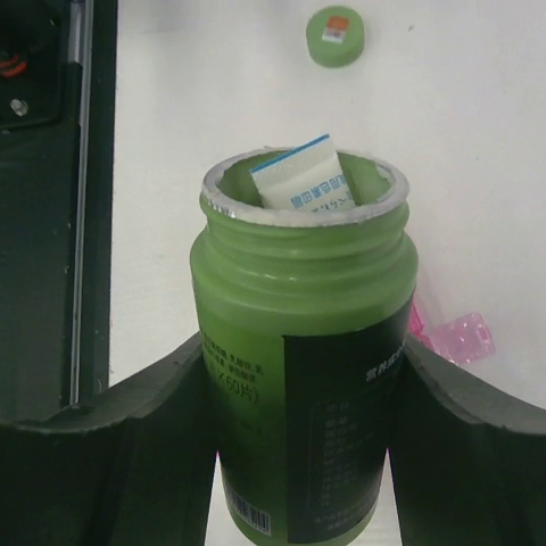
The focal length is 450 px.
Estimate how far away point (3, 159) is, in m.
0.395
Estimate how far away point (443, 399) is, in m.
0.084
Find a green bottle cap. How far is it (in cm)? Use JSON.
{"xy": [334, 34], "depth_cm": 36.7}
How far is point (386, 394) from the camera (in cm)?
10.4
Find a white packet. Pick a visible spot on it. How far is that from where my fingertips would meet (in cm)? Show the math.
Where the fingertips would meet: at (304, 331), depth ≈ 14.9 cm
White packet: at (297, 185), depth ≈ 10.4 cm
Forward = object depth − fingertip depth = 10.4 − 14.9 = -4.5 cm
Right of the fingertips ≈ -0.1 cm
Down from the fingertips ≈ -3.9 cm
Total distance = √(forward² + right² + down²) = √((-4.5)² + (-0.1)² + (-3.9)²) = 6.0 cm
